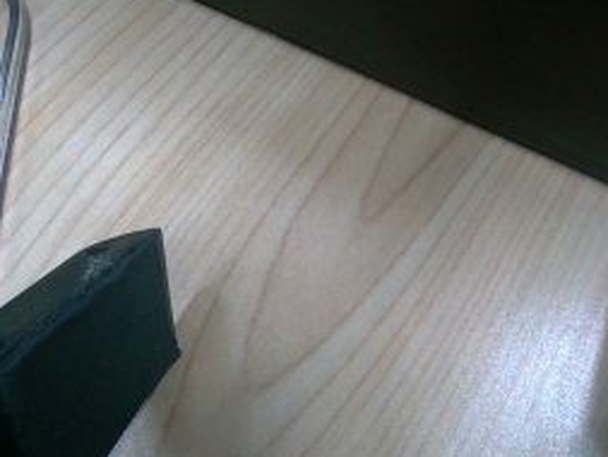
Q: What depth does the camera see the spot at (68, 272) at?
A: About 7.4cm
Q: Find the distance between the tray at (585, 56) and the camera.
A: About 8.1cm
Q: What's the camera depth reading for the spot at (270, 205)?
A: About 10.9cm
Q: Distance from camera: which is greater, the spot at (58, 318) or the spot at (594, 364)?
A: The spot at (594, 364)
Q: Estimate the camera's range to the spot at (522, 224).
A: About 10.1cm
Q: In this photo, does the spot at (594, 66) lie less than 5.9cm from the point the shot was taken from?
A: No
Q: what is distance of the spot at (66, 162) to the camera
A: About 12.0cm
